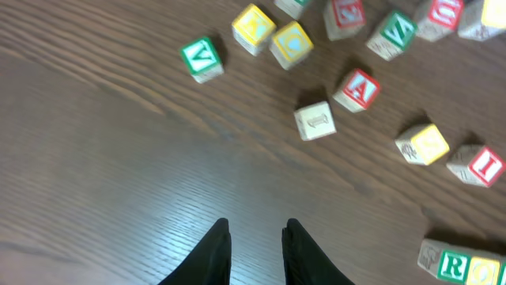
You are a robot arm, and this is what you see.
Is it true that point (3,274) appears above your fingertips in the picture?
no
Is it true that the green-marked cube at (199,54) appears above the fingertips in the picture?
yes
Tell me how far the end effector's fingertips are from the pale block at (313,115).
about 17.5 cm
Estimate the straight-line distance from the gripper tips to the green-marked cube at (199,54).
about 19.9 cm
